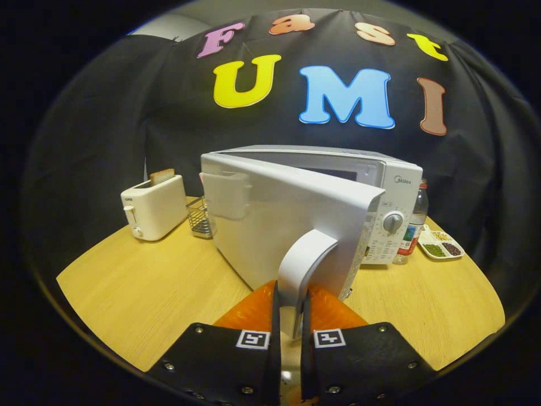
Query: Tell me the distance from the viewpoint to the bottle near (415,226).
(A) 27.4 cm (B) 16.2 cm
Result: A
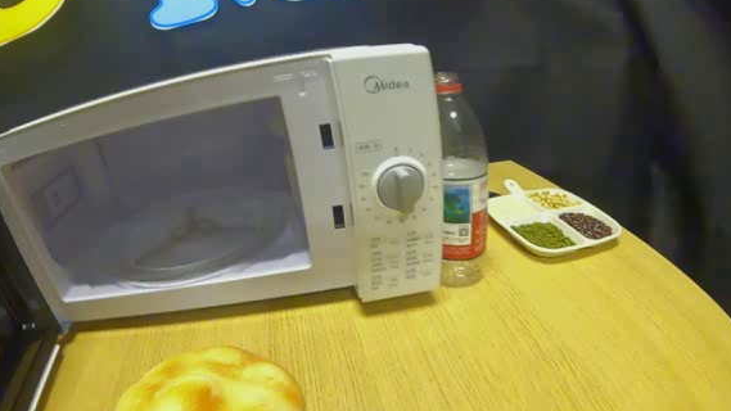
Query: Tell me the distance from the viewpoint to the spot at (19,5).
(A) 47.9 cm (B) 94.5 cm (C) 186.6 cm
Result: A
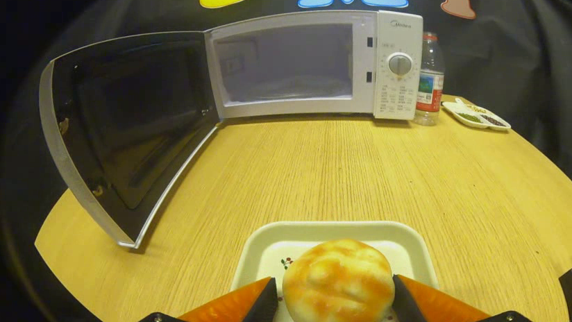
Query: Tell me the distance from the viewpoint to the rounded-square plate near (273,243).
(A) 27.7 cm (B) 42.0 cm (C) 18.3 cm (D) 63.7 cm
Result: C
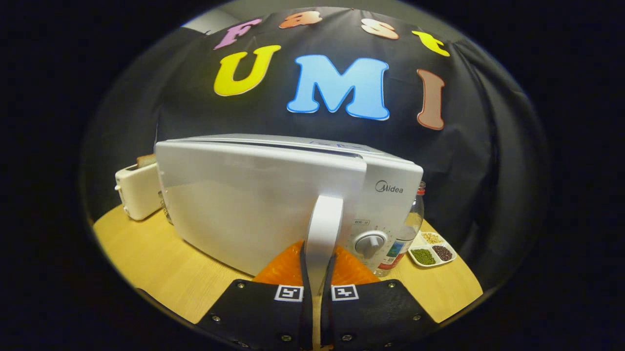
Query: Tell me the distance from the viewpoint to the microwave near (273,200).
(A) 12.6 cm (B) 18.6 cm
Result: A
